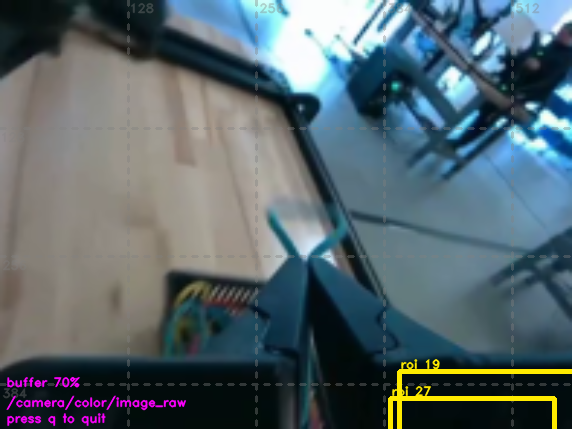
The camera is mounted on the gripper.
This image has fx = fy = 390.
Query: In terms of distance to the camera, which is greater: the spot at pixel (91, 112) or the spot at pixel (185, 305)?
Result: spot at pixel (91, 112)
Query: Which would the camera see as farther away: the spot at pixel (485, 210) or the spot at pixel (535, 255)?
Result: spot at pixel (485, 210)
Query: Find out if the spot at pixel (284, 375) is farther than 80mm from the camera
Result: No
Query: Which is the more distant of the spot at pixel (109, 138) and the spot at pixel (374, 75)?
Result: spot at pixel (374, 75)
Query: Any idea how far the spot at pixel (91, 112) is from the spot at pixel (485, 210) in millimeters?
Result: 3922
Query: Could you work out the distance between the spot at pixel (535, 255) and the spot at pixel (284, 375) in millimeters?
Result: 3208
